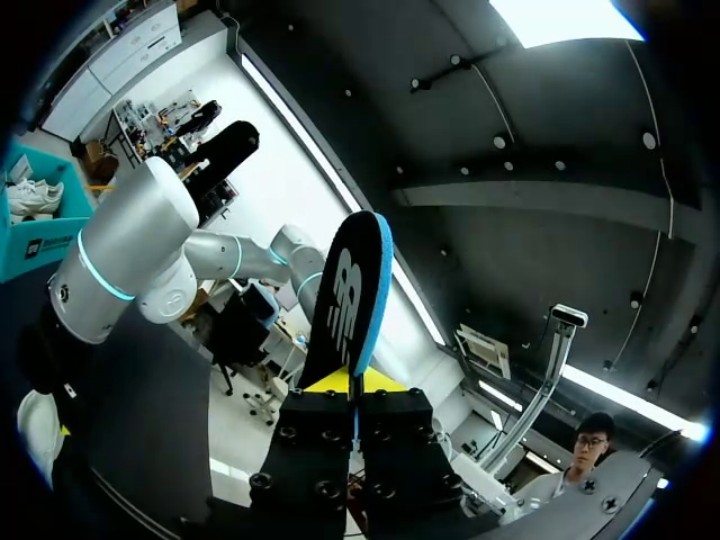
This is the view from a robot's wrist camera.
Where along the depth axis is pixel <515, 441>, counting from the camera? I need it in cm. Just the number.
42

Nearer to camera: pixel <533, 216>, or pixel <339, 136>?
pixel <533, 216>

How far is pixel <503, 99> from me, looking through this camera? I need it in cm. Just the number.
130

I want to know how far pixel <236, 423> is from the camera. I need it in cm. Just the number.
158

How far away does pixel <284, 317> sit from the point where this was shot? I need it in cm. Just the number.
320

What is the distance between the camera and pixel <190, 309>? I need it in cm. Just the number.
202

